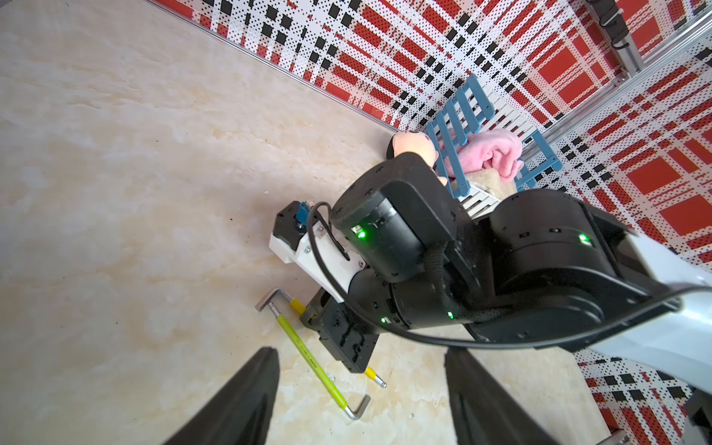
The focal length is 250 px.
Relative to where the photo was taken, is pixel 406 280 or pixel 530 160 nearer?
pixel 406 280

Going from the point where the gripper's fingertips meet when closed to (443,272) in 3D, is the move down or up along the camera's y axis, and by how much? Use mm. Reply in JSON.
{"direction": "up", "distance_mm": 21}

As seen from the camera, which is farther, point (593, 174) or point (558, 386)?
point (593, 174)

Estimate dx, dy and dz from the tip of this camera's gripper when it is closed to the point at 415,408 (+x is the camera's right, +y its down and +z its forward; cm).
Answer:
(7.8, 18.6, 23.7)

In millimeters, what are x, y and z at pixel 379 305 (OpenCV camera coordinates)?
(18, 67, 207)

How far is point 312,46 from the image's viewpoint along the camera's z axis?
0.569 metres

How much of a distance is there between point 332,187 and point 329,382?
0.947 ft

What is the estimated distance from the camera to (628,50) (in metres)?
0.576

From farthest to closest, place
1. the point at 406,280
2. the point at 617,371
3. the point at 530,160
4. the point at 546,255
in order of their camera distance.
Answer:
the point at 530,160, the point at 617,371, the point at 406,280, the point at 546,255

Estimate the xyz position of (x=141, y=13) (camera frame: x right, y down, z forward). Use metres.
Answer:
(-0.361, -0.322, 0.414)

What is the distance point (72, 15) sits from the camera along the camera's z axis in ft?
1.120

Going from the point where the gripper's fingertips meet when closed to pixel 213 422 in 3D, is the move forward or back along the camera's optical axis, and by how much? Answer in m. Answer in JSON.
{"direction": "back", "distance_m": 0.034}

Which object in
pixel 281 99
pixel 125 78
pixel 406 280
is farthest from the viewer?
pixel 281 99

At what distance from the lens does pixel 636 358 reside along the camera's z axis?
136mm

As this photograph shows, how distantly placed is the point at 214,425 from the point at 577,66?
37.88 inches

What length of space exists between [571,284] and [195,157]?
0.405 metres

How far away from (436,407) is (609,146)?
32.41 inches

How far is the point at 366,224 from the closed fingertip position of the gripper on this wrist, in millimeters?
76

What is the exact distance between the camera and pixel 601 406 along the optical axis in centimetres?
59.2

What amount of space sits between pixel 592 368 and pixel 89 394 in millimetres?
926

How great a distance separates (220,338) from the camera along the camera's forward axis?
9.98 inches

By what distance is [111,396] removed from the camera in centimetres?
19.6

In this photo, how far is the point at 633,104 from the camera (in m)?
0.672

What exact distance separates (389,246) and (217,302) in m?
0.215

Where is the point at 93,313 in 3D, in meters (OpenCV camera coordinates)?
(-0.227, 0.075, 0.213)

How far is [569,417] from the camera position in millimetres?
508

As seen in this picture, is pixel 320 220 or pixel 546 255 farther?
pixel 320 220
